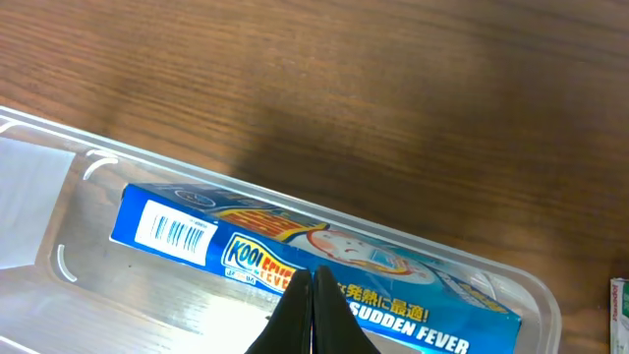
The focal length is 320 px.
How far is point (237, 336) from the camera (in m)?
0.230
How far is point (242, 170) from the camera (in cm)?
24.2
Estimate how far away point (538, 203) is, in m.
0.217
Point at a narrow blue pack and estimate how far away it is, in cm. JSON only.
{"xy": [198, 224], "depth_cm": 13.2}
